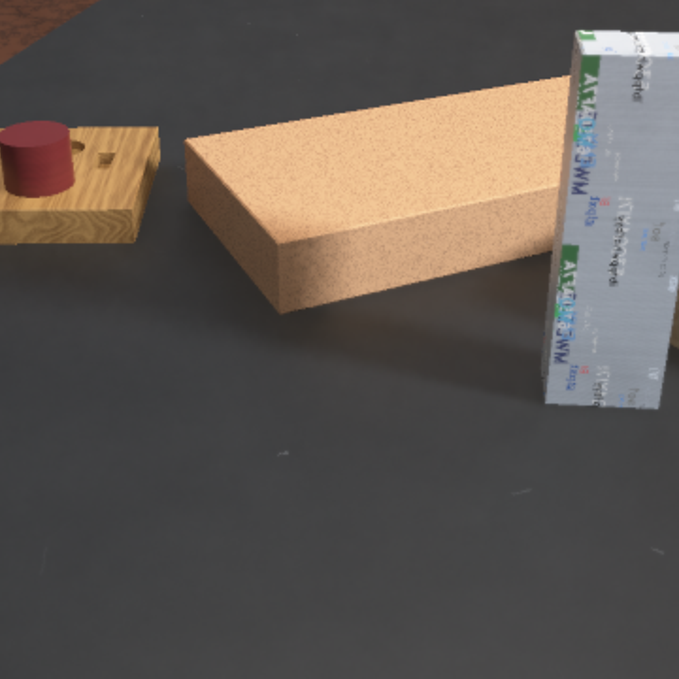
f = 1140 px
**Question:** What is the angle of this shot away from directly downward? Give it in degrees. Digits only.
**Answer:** 58

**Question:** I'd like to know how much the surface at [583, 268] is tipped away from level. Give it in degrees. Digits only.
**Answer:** 90

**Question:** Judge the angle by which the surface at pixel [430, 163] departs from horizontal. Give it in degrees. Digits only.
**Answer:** 0

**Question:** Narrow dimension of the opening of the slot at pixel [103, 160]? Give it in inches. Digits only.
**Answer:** 0.3

